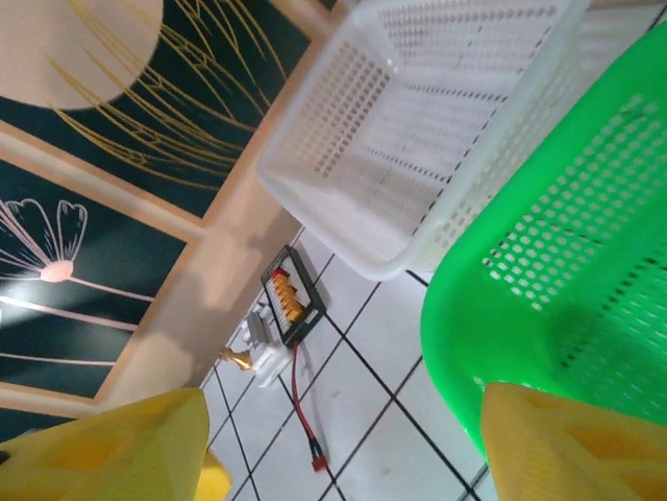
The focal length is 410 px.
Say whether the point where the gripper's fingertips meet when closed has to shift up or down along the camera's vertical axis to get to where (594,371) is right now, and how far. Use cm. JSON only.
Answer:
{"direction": "down", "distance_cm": 4.0}

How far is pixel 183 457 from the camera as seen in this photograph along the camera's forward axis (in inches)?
3.19

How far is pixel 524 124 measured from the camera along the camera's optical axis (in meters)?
0.281

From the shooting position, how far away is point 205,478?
284mm

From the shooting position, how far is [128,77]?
51.3 centimetres

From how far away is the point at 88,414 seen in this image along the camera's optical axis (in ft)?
2.210

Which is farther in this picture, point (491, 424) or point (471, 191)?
point (471, 191)

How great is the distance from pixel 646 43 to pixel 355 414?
0.355 meters

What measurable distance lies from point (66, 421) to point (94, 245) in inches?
12.23

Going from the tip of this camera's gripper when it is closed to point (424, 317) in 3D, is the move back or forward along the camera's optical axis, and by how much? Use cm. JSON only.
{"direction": "forward", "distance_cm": 16.8}

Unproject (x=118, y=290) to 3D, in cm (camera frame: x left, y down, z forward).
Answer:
(32.2, 5.4, 61.3)

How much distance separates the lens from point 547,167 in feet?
0.792

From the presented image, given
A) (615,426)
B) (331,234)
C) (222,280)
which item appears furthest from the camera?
(222,280)

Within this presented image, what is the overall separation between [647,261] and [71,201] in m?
0.620

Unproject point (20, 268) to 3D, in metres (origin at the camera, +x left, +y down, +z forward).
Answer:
(0.419, 0.019, 0.545)

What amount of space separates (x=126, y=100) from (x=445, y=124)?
1.308ft

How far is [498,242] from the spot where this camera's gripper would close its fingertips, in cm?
19.7

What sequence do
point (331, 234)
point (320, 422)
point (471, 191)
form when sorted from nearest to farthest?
point (471, 191) → point (331, 234) → point (320, 422)

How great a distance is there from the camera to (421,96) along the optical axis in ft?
1.691

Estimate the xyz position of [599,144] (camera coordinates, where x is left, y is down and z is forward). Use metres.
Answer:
(-0.156, -0.064, 0.238)

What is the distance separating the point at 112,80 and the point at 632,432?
1.965 feet

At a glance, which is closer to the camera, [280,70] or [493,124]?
[493,124]

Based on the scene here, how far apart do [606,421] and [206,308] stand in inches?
26.42

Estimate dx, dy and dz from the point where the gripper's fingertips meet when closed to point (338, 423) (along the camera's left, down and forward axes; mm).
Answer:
(-3, 134, 317)

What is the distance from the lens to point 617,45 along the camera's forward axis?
34.1cm

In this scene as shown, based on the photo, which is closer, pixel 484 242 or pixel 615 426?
pixel 615 426

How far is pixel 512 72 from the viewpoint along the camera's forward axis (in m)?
0.412
